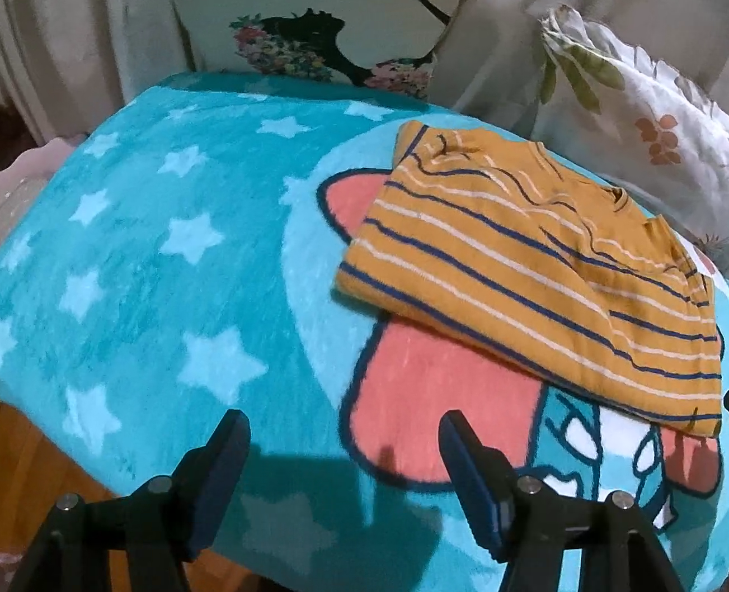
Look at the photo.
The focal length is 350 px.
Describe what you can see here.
A folded mustard garment with navy and white stripes lies on a turquoise, star-patterned cloth that also has a coral cartoon design. Patterned fabrics and pale, draped cloth are at the back, and a wooden surface shows at the lower left. Two dark gripper jaws reach in from the bottom edge.
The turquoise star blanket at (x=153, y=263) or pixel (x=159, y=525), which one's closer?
pixel (x=159, y=525)
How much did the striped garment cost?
The photo doesn't show what the striped garment cost, so I can't tell.
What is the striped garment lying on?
A turquoise cloth with stars
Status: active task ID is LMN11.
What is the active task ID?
LMN11
